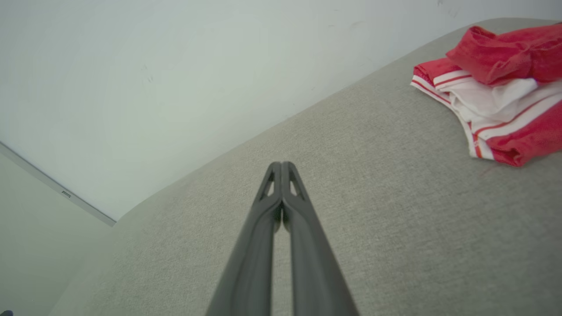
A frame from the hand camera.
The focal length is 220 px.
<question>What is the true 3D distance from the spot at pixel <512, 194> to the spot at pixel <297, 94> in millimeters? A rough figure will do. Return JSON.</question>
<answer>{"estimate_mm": 529}</answer>
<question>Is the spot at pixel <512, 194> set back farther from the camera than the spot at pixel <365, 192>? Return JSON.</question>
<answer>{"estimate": false}</answer>
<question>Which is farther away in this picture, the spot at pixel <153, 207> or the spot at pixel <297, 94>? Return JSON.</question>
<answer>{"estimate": "spot at pixel <297, 94>"}</answer>
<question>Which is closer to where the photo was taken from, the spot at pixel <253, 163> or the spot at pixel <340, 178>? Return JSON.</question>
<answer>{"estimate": "spot at pixel <340, 178>"}</answer>
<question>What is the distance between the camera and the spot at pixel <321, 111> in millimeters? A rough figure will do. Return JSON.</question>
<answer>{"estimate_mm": 405}</answer>
